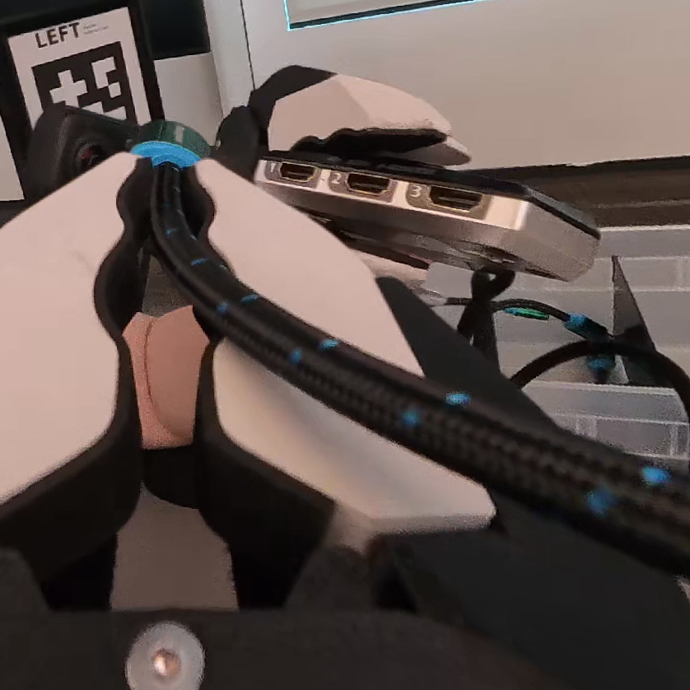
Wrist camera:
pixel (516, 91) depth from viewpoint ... 276 cm.
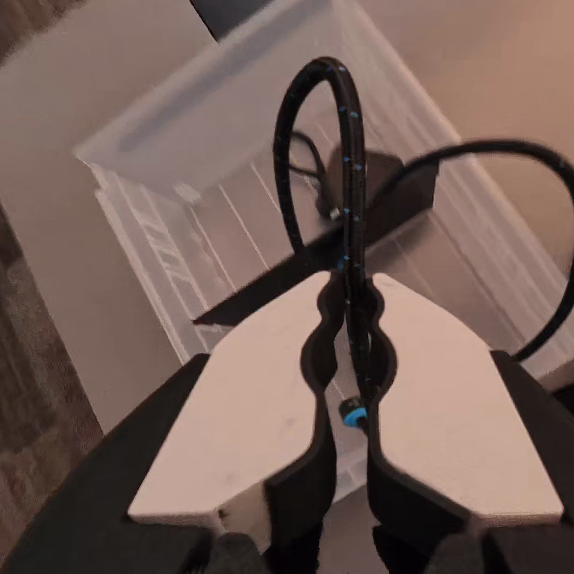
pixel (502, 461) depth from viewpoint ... 6 cm.
